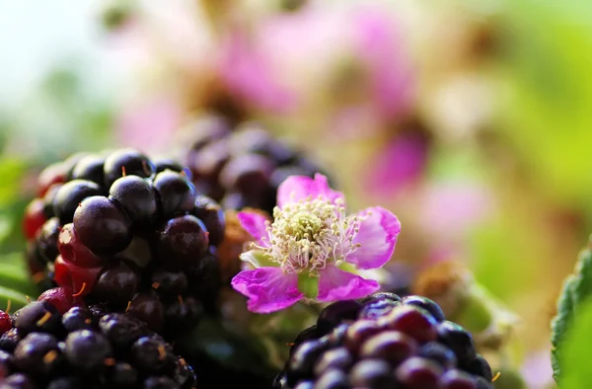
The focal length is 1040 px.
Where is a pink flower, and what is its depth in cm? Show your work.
Position in the image: (313, 247)
Opposite edges: (232, 280), (396, 219)
Span in the image = √((396 - 232)² + (280 - 219)²) = 175 px
True span ≈ 1.9 cm
Depth = focal length · true span / span in the image = 1040 · 1.9 / 175 = 11.3 cm
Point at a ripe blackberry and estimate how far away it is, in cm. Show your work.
Position in the image: (125, 238)
Opposite edges: (37, 198), (220, 285)
Span in the image = √((220 - 37)² + (285 - 198)²) = 203 px
True span ≈ 2.2 cm
Depth = focal length · true span / span in the image = 1040 · 2.2 / 203 = 11.3 cm
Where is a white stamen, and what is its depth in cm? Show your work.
Position in the image: (311, 235)
Opposite edges: (257, 248), (359, 223)
Span in the image = √((359 - 257)² + (248 - 223)²) = 105 px
True span ≈ 1.1 cm
Depth = focal length · true span / span in the image = 1040 · 1.1 / 105 = 10.9 cm
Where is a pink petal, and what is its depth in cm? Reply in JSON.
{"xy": [267, 288], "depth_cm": 11.1}
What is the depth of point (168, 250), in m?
0.110
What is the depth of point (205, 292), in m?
0.117
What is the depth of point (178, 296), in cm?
11.2
